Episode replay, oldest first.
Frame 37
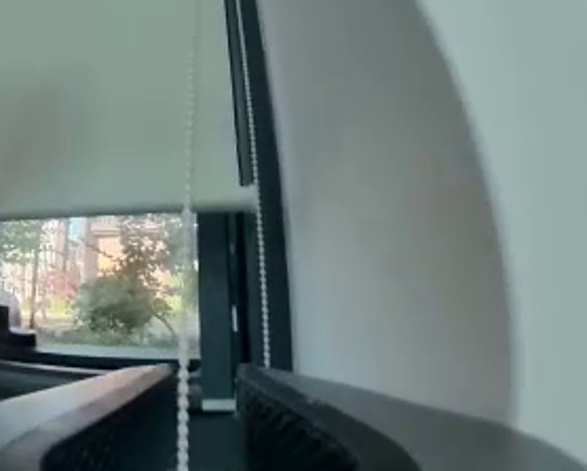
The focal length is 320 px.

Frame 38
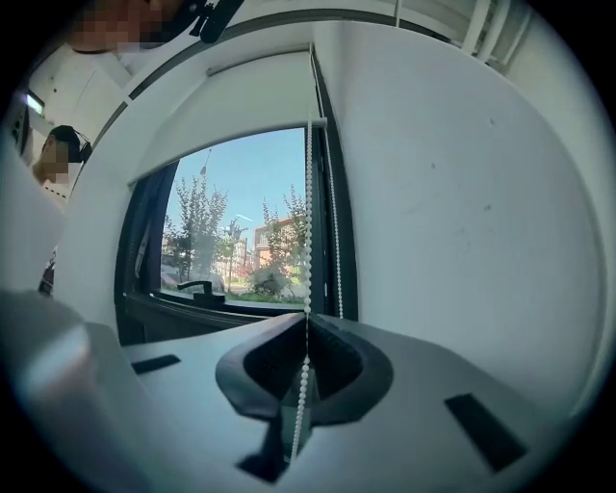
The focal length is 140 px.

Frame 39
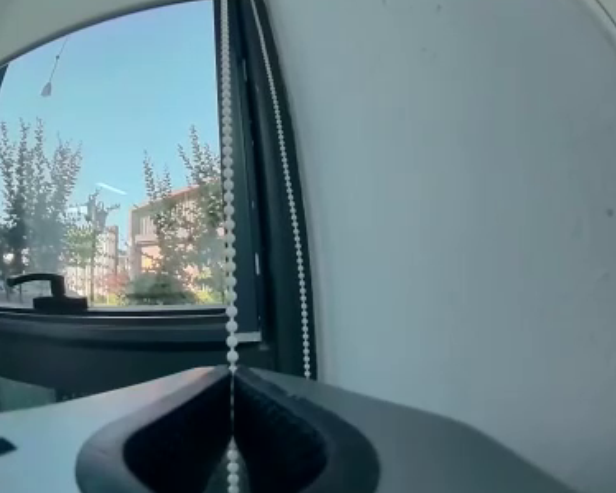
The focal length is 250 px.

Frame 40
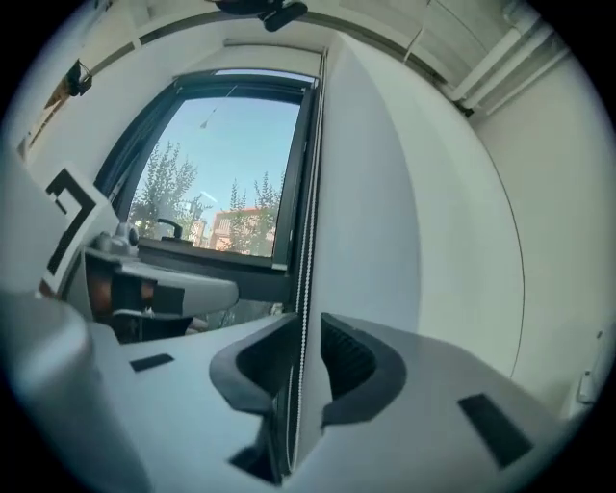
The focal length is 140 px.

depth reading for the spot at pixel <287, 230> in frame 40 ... 0.32 metres
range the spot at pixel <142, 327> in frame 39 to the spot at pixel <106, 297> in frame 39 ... 0.16 metres
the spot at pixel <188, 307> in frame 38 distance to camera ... 0.28 metres
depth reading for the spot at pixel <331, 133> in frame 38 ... 0.28 metres
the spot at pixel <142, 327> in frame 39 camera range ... 0.23 metres
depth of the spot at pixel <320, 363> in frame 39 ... 0.22 metres
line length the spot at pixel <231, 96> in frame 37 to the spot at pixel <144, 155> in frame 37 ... 0.10 metres
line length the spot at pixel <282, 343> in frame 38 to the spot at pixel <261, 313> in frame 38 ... 0.28 metres
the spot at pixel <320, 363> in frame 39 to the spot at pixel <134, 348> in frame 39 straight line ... 0.21 metres
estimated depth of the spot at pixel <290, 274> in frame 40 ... 0.32 metres
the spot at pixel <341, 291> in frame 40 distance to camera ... 0.18 metres
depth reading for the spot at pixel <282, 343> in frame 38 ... 0.08 metres
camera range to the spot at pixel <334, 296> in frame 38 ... 0.25 metres
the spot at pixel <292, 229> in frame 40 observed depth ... 0.33 metres
